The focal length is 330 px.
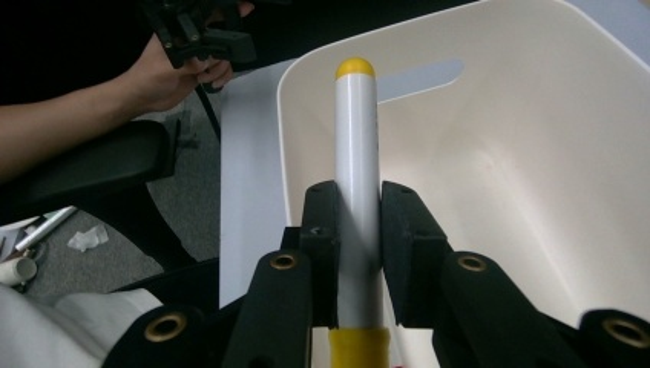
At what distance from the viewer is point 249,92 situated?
0.43 metres

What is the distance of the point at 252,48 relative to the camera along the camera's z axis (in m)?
0.28

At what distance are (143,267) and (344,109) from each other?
1.25m

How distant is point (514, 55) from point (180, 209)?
4.018 feet

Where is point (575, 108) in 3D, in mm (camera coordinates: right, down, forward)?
(158, -48, 208)

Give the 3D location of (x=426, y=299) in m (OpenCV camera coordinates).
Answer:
(0.022, 0.024, 0.070)

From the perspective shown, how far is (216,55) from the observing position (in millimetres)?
285

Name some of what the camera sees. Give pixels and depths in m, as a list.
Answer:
- yellow-capped white marker (356, 190): 0.094 m

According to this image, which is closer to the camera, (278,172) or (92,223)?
(278,172)

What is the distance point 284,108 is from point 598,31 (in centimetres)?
17.4

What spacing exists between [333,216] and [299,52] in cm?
42.9

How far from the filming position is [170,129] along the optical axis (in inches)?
57.55

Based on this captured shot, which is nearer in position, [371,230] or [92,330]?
[371,230]

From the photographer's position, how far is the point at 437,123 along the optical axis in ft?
0.95

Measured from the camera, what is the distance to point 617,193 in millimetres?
194

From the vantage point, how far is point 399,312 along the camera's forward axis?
0.241ft

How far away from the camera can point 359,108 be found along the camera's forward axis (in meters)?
0.10

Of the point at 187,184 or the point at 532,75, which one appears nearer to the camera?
the point at 532,75
